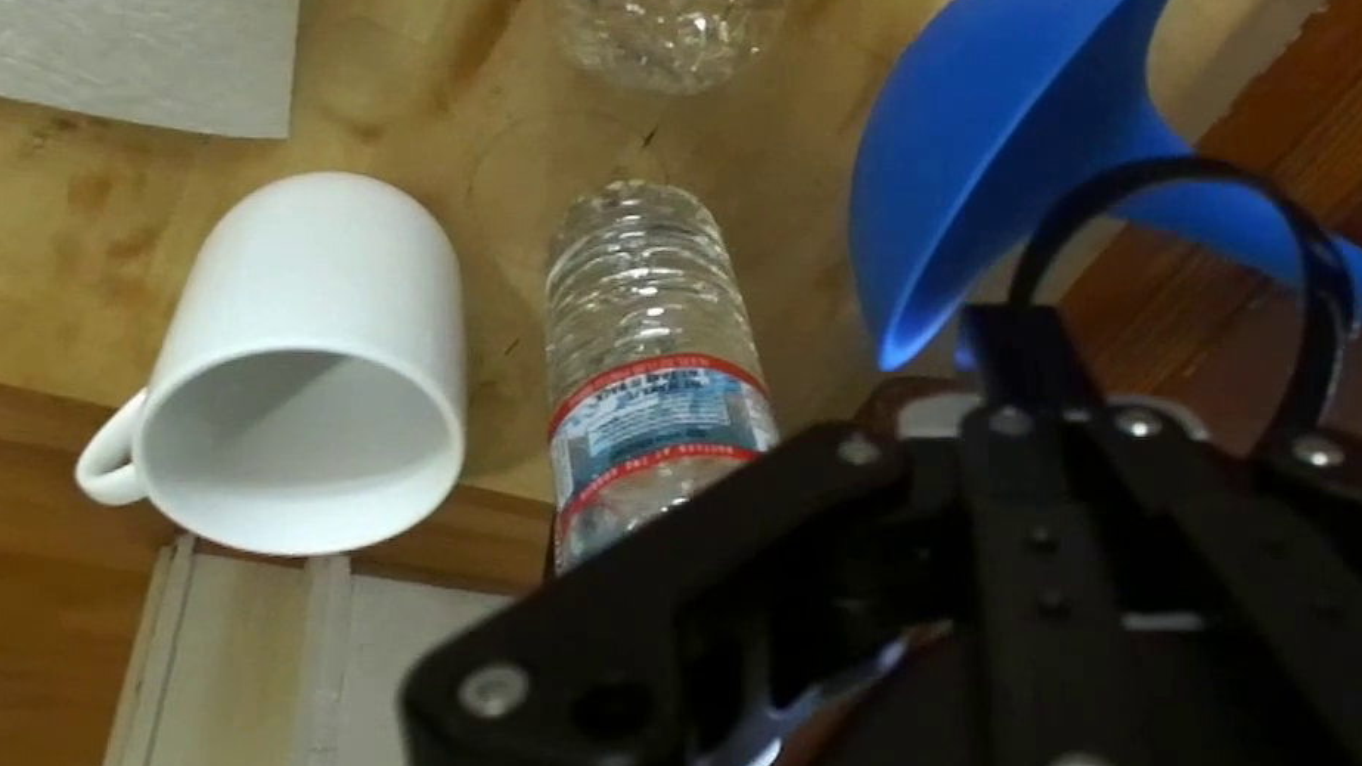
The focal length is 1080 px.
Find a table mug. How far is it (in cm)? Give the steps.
Location: (285, 437)
Endpoints: (224, 543), (421, 205)
Size in pixels = √((421 − 224)² + (543 − 205)²) = 391 px
Physical size ≈ 11.5 cm
Depth = focal length × physical size / size in pixels = 1080 × 11.5 / 391 = 31.8 cm
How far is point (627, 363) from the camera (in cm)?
30.4
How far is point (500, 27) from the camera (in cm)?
33.6
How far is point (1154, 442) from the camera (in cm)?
12.4
